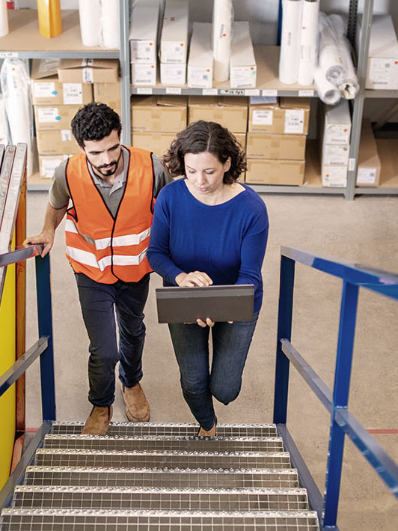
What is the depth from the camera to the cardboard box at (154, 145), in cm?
646.9
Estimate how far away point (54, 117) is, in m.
6.363
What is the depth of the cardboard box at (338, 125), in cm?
636.3
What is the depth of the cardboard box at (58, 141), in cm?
648.4
